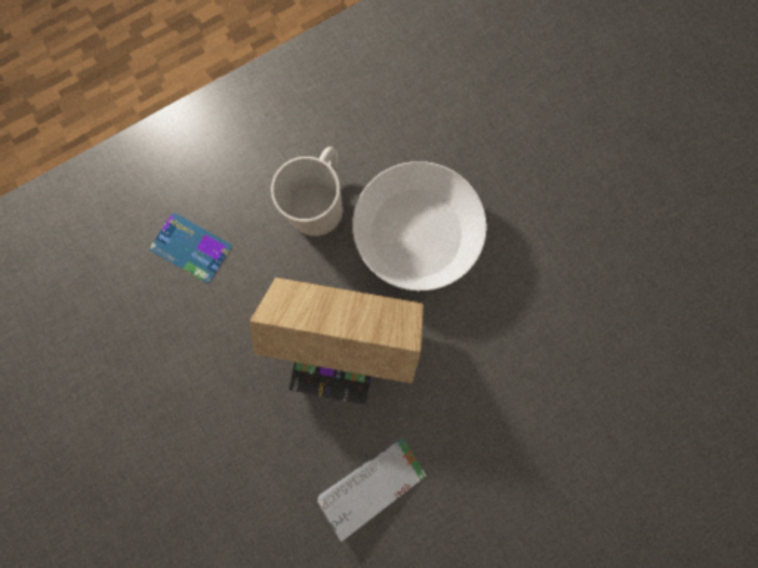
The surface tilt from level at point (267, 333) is 46°.
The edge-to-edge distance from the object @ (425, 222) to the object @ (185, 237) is 15.3 cm.
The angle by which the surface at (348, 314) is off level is 44°.
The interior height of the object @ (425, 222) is 3.4 cm.
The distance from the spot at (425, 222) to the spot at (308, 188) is 14.8 cm.
